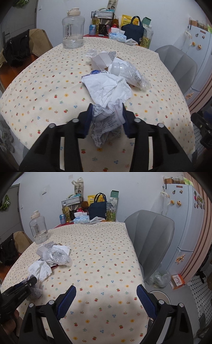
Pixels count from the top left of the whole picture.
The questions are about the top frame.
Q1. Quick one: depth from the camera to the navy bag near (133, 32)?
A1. Approximately 599 mm

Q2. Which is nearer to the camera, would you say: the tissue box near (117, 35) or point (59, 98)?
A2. Point (59, 98)

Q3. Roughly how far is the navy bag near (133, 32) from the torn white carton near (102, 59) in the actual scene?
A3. Approximately 631 mm

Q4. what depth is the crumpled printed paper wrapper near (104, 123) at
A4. Approximately 95 mm

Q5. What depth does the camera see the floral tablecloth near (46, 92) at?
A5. Approximately 156 mm

